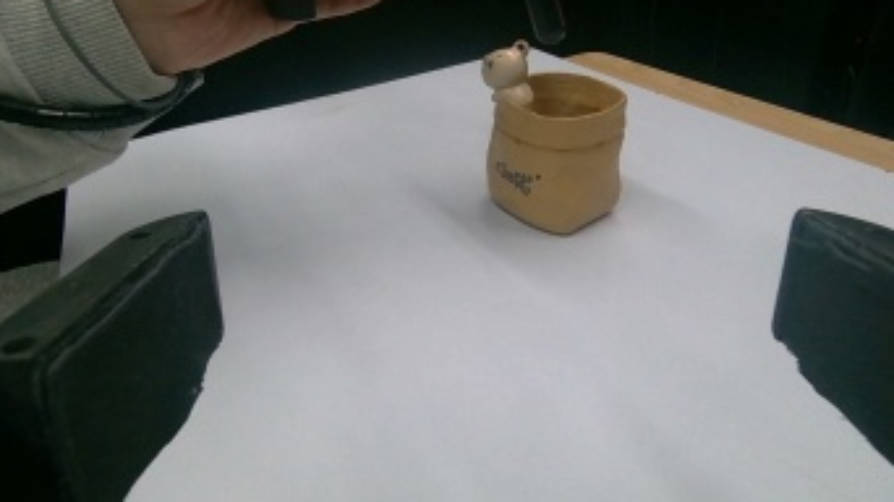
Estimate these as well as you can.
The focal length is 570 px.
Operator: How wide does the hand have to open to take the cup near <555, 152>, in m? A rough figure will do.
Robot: 0.08
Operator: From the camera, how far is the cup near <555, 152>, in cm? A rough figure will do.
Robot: 32
